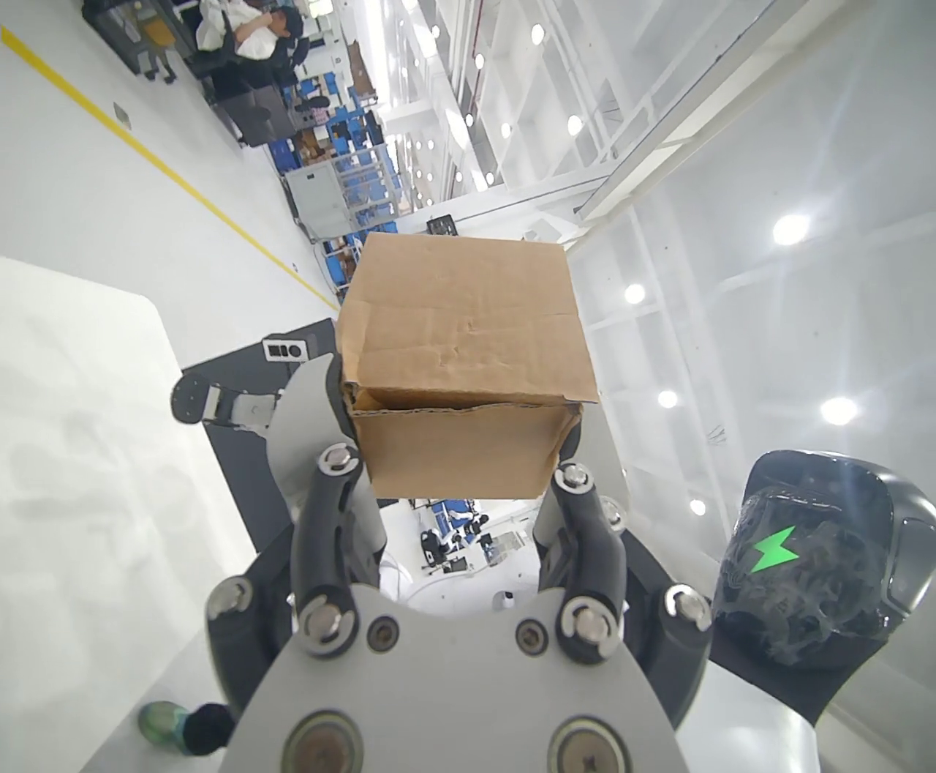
Query: how wide would u say the carton is
(Unit: cm) Round it. Say it as you would aloud.
Result: seven centimetres
Query: Compute the depth of the carton in camera coordinates. (Unit: cm) Round it. Say it as you would aloud.
Result: eleven centimetres
